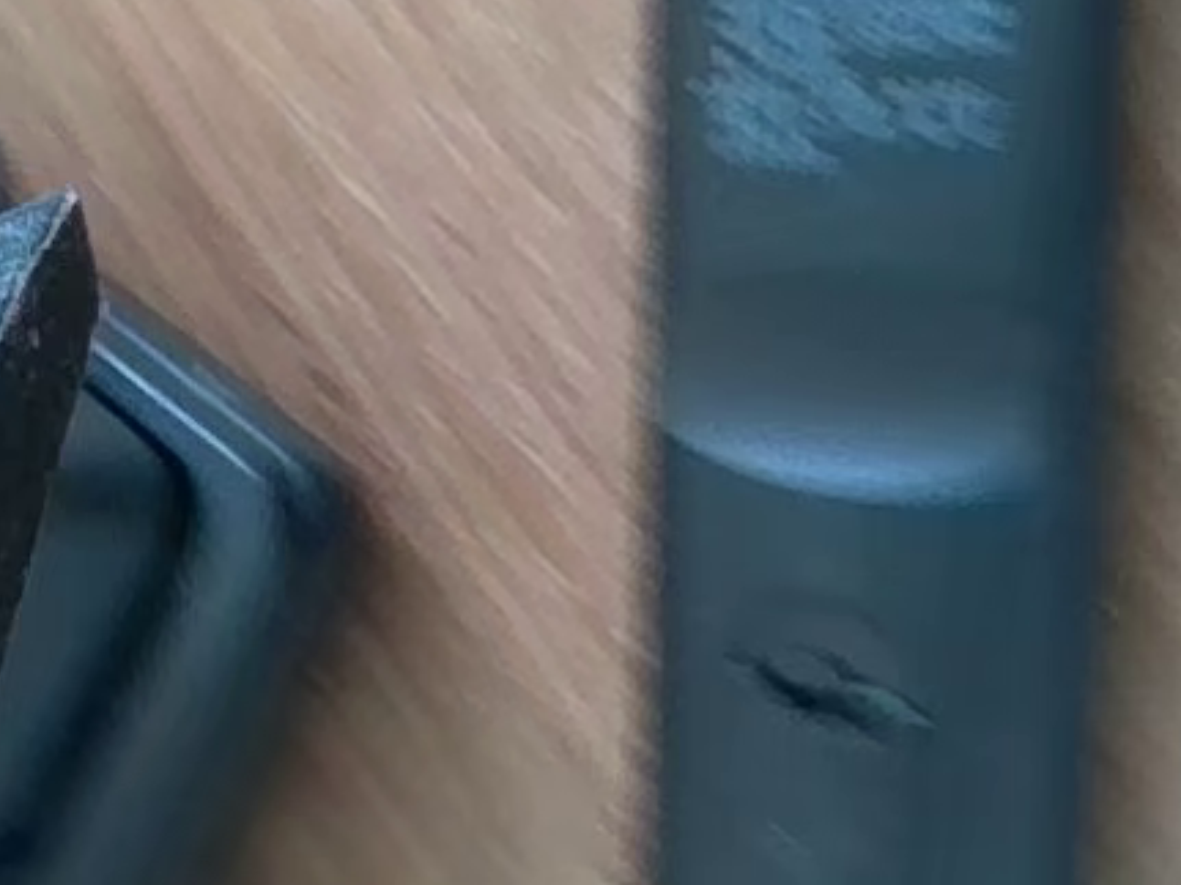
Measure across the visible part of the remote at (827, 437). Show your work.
Physical size ≈ 4.6 cm
Endpoints: (654, 437), (1098, 439)
Size in pixels = √((1098 − 654)² + (439 − 437)²) = 444 px
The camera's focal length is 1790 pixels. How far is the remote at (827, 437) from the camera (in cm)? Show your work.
Distance = focal length × physical size / size in pixels = 1790 × 4.6 / 444 = 18.5 cm
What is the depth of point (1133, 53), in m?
0.188
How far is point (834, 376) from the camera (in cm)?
18.3
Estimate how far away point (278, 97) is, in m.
0.247
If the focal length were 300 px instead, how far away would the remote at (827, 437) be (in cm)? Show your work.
Distance = focal length × physical size / size in pixels = 300 × 4.6 / 444 = 3.1 cm
